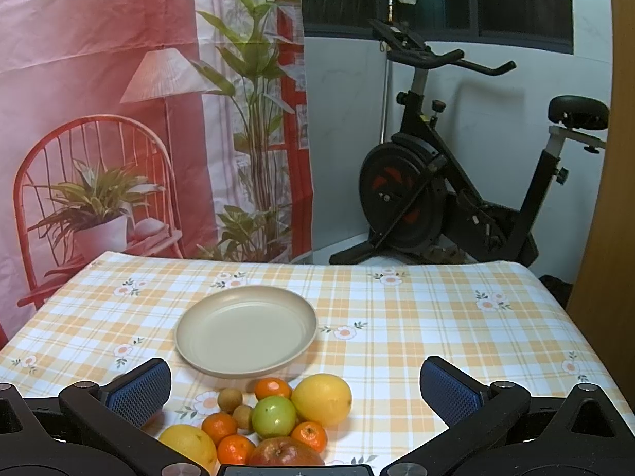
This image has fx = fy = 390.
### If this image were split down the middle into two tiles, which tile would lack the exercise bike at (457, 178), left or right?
left

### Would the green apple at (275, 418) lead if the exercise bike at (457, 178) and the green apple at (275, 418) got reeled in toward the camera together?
yes

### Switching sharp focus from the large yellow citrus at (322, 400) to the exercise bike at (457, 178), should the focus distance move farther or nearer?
farther

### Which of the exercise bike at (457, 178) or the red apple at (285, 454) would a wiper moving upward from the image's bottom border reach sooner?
the red apple

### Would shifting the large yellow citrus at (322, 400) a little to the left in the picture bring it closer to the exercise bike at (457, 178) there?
no

